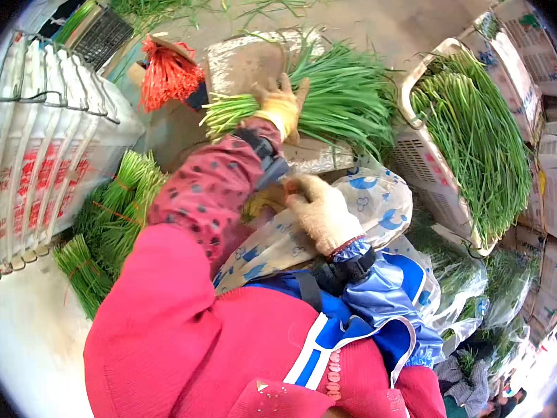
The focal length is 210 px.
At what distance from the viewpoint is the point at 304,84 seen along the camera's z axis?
39.0 cm

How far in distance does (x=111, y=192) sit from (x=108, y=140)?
20.3cm

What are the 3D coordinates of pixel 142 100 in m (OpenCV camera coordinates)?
(-0.454, -0.367, 0.542)

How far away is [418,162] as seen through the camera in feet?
1.907

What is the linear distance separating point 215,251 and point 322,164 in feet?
1.212

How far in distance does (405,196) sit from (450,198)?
0.359m

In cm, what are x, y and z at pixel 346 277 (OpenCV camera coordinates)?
(10.1, 10.1, 29.4)

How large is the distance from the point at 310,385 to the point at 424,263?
0.599 meters

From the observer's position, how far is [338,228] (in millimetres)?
299

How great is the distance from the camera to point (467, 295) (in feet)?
1.415

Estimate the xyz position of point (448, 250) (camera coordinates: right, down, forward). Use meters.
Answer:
(0.702, 0.167, 0.667)

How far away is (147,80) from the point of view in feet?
1.632

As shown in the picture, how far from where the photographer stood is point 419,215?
870 millimetres

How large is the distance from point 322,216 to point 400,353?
212mm

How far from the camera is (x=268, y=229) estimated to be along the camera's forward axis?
0.433 meters

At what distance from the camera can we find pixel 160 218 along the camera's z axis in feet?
0.693

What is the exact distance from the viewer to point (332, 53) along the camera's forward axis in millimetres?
455
